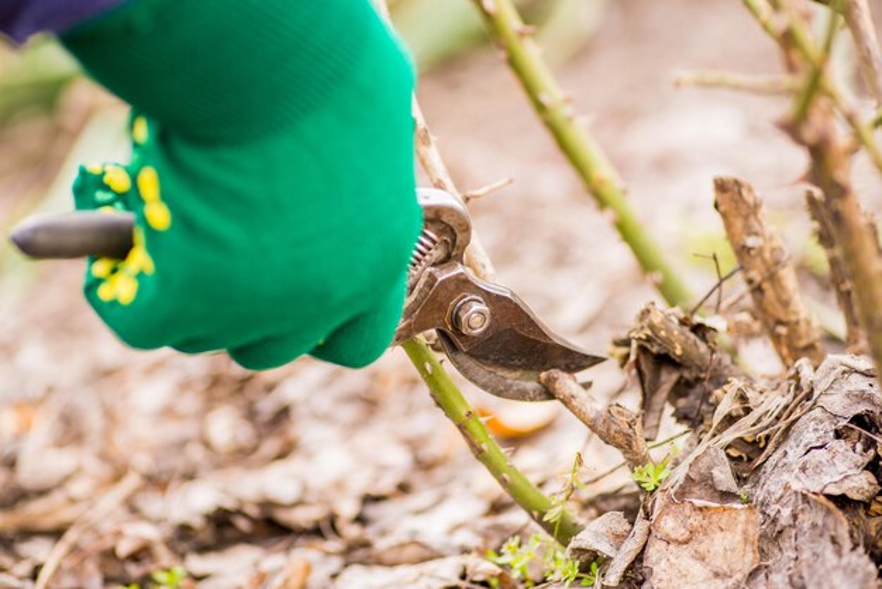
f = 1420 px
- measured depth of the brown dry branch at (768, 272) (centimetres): 57.4
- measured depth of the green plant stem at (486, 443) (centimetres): 53.2
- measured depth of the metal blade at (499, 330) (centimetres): 51.1
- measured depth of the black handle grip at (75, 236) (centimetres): 42.0
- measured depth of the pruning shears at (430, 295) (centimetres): 49.4
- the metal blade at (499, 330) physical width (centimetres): 2.8
